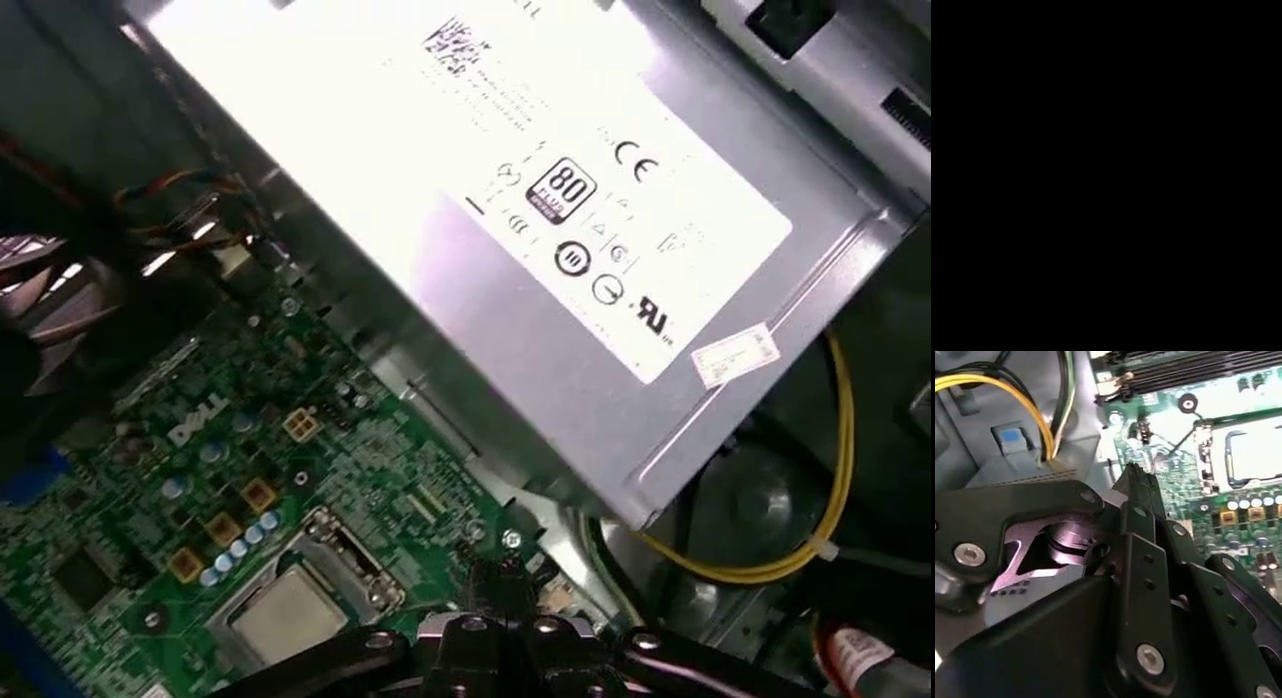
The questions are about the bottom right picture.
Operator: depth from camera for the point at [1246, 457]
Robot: Approximately 210 millimetres
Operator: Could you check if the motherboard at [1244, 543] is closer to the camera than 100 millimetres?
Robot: Nope
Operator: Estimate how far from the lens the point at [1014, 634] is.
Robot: Approximately 64 millimetres
